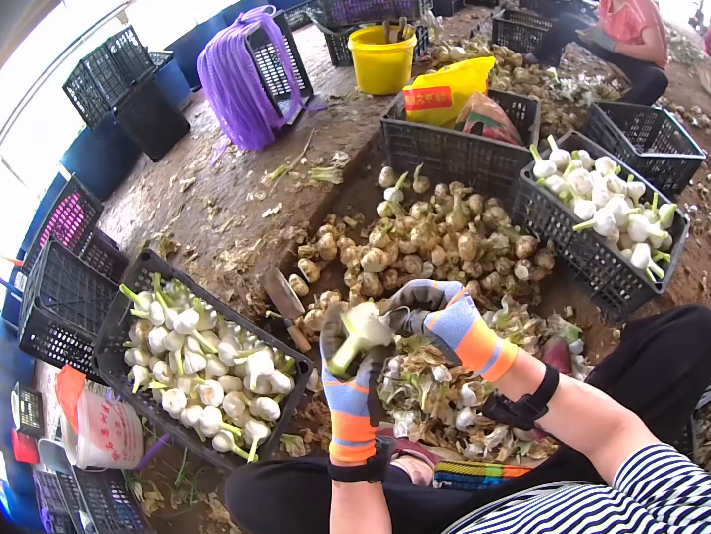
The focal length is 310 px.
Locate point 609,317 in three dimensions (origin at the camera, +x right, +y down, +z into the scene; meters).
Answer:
(0.652, 0.130, 0.583)

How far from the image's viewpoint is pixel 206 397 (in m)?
0.519

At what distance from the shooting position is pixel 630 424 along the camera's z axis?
0.633ft

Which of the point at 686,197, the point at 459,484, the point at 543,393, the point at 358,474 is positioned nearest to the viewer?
the point at 543,393

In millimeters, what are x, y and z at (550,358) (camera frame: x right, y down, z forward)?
(432, 207, 560)

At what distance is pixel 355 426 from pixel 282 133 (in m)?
1.103

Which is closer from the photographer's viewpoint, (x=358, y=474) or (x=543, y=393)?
(x=543, y=393)

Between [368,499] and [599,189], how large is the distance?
0.743 metres

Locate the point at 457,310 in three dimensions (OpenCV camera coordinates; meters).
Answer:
(0.102, 0.044, 0.292)

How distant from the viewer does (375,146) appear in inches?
40.79

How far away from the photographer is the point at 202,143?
128.9 cm

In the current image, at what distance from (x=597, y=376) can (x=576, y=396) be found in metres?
0.207

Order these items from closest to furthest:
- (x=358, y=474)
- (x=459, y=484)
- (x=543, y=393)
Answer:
(x=543, y=393) < (x=358, y=474) < (x=459, y=484)

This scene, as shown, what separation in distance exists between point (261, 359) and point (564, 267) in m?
0.753

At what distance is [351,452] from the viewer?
297 millimetres

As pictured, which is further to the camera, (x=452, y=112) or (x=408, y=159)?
(x=408, y=159)

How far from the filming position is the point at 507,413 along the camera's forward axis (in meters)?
0.304

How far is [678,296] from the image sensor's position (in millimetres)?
514

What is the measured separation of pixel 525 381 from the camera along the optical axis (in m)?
0.266

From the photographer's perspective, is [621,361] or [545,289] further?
[545,289]

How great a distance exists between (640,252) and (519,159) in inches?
15.90

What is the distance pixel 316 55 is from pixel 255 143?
2.810 ft

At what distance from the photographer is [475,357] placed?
279mm
